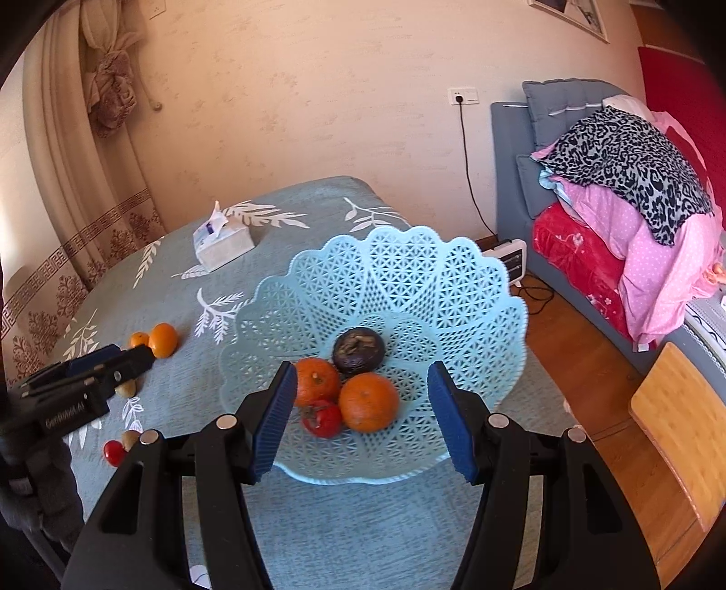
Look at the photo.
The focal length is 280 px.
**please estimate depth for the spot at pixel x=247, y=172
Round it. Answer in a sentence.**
Judging by eye, the spot at pixel x=247, y=172 is 104 centimeters from the camera.

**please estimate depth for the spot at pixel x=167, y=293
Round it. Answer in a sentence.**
Judging by eye, the spot at pixel x=167, y=293 is 39 centimeters from the camera.

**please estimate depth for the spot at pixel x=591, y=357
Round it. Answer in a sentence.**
Judging by eye, the spot at pixel x=591, y=357 is 86 centimeters from the camera.

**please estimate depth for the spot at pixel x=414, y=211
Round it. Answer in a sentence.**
Judging by eye, the spot at pixel x=414, y=211 is 134 centimeters from the camera.

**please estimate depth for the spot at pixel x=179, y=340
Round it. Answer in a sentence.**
Judging by eye, the spot at pixel x=179, y=340 is 29 centimeters from the camera.

